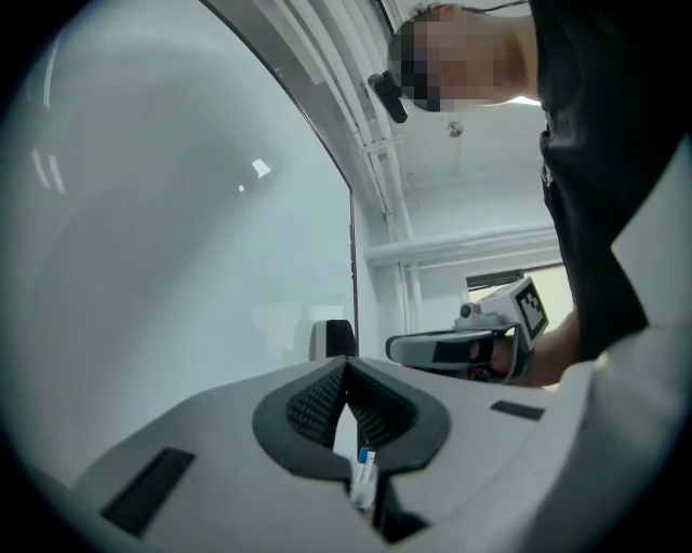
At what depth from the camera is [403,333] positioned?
1.727 meters

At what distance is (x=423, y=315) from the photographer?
6.130 feet

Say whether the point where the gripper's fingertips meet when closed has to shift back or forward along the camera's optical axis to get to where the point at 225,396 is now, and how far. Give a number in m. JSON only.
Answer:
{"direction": "back", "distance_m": 0.054}

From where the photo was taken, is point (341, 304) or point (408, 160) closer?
point (341, 304)

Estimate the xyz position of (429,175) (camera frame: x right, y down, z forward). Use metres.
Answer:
(1.296, -1.589, 2.142)

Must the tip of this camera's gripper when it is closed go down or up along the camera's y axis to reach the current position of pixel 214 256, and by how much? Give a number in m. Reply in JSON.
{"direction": "up", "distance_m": 0.072}

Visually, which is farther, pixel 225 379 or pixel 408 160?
pixel 408 160

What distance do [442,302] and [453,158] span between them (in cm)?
206.5

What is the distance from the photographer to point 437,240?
60.55 inches

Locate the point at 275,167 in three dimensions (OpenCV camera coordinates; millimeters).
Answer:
(-107, -164, 206)

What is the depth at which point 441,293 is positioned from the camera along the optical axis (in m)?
1.875

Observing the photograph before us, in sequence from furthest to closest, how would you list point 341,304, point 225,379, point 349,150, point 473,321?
point 349,150
point 341,304
point 473,321
point 225,379

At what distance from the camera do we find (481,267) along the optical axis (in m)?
1.794

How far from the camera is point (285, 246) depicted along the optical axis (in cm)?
21.8

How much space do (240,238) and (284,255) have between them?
6.9 cm

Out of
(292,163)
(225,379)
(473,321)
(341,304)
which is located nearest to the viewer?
(225,379)

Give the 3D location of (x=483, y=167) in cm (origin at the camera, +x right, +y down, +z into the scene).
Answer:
(213.1, -170.1, 179.8)

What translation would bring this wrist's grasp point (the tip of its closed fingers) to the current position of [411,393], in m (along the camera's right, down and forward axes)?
(0.021, -0.002, -0.050)

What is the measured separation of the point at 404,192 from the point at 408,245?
1099mm

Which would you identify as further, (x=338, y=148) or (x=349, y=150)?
(x=349, y=150)

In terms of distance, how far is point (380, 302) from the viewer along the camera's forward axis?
210.8 cm

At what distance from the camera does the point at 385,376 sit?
7.8 centimetres

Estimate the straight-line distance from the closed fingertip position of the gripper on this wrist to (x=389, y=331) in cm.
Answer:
203.1

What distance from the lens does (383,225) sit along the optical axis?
223.3cm

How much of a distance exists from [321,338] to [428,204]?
243.7cm

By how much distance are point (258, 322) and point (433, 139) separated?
262.2cm

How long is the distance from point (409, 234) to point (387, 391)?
1.842 metres
